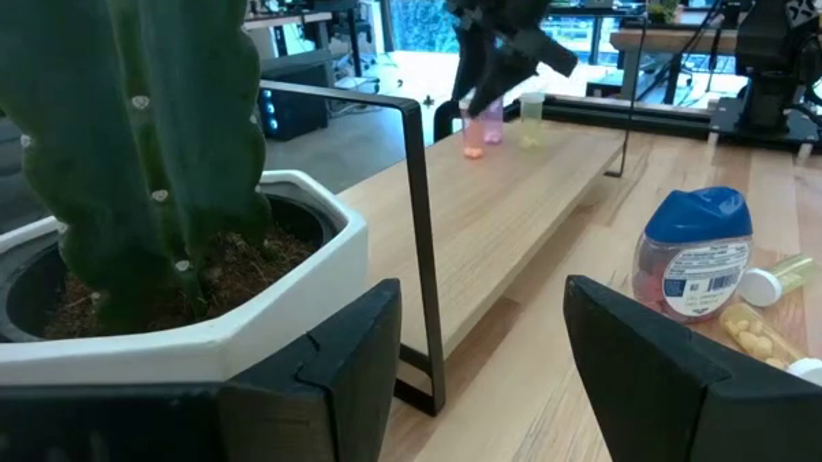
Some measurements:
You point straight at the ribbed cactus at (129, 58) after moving 89 millimeters to the left and 56 millimeters up.
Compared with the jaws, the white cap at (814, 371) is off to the right.
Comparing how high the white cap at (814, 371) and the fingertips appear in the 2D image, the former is lower.
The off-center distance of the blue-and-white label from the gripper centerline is 160 millimeters to the right.
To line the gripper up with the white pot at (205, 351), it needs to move 73 millimeters to the left.
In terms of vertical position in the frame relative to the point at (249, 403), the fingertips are further up.
